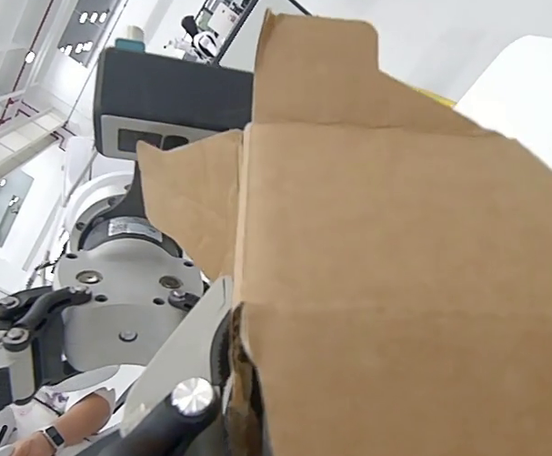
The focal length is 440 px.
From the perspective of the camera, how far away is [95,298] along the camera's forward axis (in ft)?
0.614

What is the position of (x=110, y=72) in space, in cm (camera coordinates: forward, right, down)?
(15.8, -6.0, -5.7)

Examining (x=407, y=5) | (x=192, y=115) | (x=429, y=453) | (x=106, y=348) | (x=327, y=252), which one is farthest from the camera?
(x=407, y=5)

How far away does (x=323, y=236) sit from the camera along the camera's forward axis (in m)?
0.082

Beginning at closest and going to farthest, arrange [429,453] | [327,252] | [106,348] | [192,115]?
[429,453], [327,252], [192,115], [106,348]

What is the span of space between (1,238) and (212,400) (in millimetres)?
6471

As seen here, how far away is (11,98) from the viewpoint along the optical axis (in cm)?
609.9

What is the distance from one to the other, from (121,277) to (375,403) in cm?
16.9

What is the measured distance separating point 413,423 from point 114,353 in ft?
0.561

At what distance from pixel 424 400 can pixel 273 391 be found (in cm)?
2.2

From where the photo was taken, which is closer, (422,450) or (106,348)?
(422,450)

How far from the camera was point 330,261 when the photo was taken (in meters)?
0.076

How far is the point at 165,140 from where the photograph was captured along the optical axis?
0.562ft

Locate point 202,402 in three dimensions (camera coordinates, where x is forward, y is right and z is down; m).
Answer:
(0.079, -0.014, 0.032)

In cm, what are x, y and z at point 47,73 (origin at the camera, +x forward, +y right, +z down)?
(609.9, -323.4, -220.5)

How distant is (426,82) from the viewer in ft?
5.972

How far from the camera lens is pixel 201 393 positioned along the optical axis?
80 millimetres

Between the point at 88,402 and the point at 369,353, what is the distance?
0.922 m

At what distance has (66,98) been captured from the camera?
6.162 metres

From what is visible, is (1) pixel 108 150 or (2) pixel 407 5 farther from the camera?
(2) pixel 407 5

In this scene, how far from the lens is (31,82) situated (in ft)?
20.054

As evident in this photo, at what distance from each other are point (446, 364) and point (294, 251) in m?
0.031

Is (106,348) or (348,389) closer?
(348,389)
